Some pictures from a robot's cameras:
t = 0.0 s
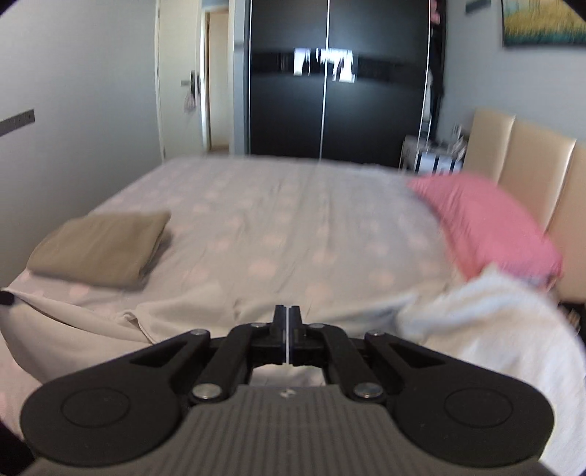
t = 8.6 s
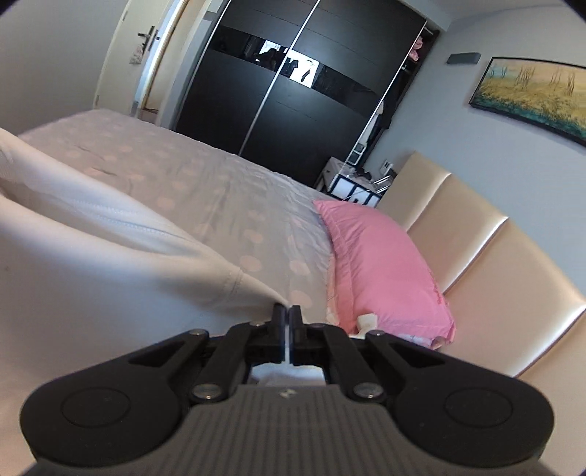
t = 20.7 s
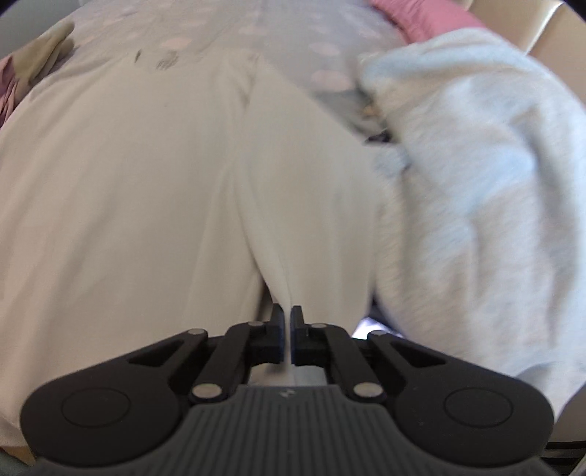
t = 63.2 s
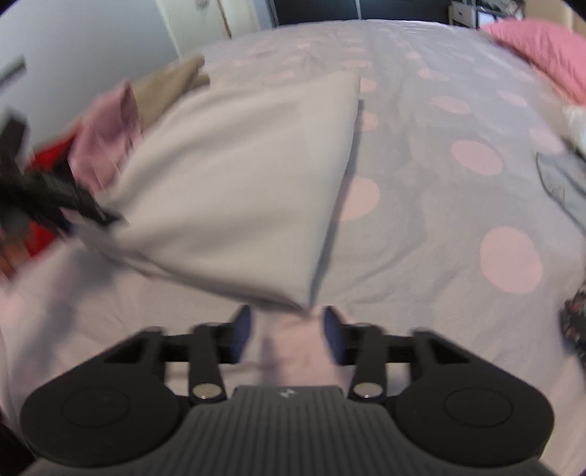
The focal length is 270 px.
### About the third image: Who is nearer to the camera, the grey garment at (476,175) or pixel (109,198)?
The grey garment at (476,175)

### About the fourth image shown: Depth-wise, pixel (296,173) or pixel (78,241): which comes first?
Pixel (296,173)

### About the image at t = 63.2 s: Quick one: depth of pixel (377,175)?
0.8 ft

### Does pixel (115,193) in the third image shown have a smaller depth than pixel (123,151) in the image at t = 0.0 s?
Yes

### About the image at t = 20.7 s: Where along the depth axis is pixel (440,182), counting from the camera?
0.7 ft

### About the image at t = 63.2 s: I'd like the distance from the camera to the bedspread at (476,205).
0.6 ft

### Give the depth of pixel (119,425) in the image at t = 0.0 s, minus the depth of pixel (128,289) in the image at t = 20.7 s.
-0.6 ft

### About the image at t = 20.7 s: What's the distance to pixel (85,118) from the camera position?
1.0 ft

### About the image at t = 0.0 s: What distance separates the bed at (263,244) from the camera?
2.8 ft

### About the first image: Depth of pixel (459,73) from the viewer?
4.8 ft

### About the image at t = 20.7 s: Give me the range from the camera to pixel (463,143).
0.7 ft

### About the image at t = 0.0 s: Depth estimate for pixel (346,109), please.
6.8 ft

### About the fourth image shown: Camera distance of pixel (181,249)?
0.7 ft

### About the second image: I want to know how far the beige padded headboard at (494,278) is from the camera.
2.3 ft

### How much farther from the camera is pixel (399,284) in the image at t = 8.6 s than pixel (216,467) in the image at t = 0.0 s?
2.6 ft

